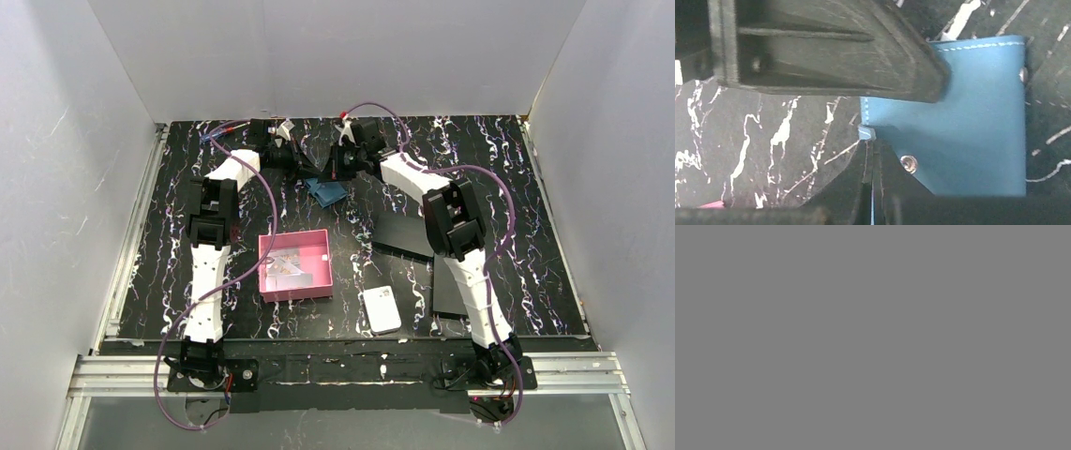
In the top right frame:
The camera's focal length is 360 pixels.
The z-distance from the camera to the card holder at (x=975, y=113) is 14.4 cm.
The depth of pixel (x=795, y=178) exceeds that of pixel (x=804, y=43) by 11.8 cm.
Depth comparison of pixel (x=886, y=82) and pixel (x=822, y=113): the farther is pixel (x=822, y=113).
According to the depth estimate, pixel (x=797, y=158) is 25.5 cm from the camera.
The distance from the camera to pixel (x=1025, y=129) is 15.1 cm.
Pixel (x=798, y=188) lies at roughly 25.8 cm from the camera.
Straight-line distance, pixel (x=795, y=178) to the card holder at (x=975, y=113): 15.7 cm.
